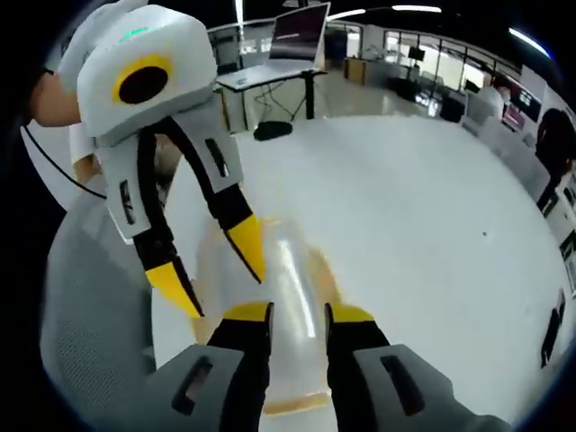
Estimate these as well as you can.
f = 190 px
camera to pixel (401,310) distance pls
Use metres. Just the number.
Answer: 0.183
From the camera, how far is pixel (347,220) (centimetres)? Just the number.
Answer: 27.2
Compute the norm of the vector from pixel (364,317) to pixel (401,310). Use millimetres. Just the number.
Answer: 144
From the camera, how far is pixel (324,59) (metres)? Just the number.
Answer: 4.078
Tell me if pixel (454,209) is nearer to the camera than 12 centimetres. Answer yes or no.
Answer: No.
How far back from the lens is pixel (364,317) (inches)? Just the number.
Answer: 3.4
